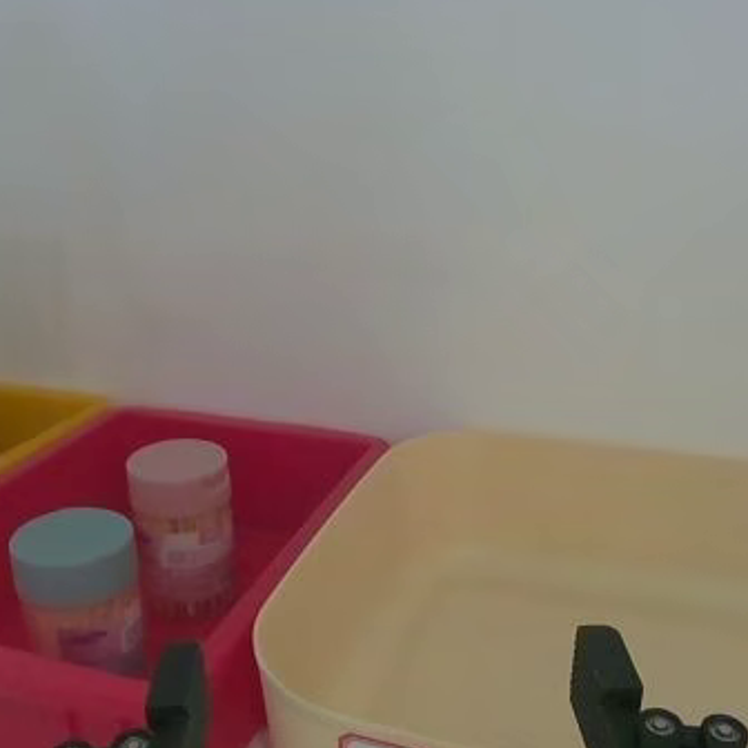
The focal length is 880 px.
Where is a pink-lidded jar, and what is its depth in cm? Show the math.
Pixel: (181, 490)
Edge pixels: (174, 439), (194, 614)
Size in the image = √((194 − 174)² + (614 − 439)²) = 176 px
True size ≈ 8.8 cm
Distance = focal length × true size / size in the image = 880 × 8.8 / 176 = 44.0 cm
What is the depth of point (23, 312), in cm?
55.0
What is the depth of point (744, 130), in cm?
38.8
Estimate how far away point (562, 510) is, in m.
0.473
